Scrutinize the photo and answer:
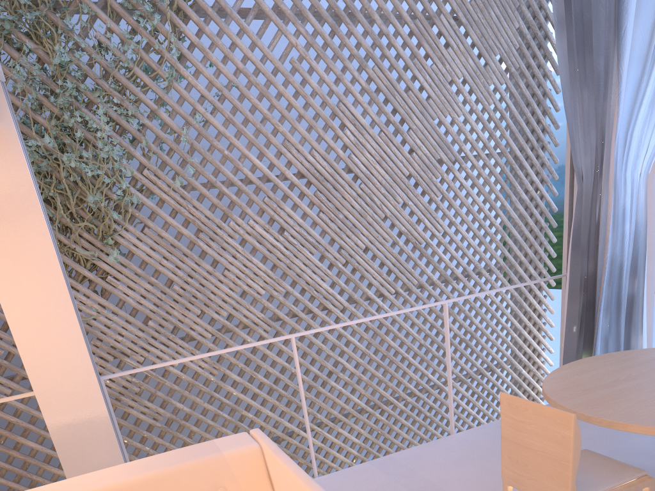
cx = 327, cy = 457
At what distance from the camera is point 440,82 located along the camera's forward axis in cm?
331

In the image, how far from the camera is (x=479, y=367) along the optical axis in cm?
416

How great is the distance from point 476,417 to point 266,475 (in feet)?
11.2

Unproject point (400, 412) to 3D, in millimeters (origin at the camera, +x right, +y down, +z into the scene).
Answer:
(554, -336, 3983)

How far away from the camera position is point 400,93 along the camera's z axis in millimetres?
3205

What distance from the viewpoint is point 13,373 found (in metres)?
3.87

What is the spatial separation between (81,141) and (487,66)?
2626mm

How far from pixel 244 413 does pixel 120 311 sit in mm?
917

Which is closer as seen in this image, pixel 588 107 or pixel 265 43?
pixel 588 107

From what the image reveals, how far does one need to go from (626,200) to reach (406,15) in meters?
2.26

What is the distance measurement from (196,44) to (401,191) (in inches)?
55.6

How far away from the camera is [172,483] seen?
1.12 m

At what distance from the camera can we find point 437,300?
12.5 feet

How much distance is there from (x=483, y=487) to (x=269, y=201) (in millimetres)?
2249

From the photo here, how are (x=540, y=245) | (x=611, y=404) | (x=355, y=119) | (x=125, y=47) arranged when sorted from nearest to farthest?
(x=611, y=404) < (x=125, y=47) < (x=355, y=119) < (x=540, y=245)

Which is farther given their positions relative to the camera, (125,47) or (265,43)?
(265,43)

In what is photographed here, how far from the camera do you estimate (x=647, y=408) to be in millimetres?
1074

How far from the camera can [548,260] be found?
4205 millimetres

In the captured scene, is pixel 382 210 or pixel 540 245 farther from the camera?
pixel 540 245

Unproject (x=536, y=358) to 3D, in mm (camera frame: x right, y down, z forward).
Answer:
(1768, -836, 4457)

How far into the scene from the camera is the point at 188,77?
2.63 metres

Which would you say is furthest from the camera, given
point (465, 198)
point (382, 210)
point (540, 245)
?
point (540, 245)

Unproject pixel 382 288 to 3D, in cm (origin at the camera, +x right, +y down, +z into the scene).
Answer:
(37, -113, 352)
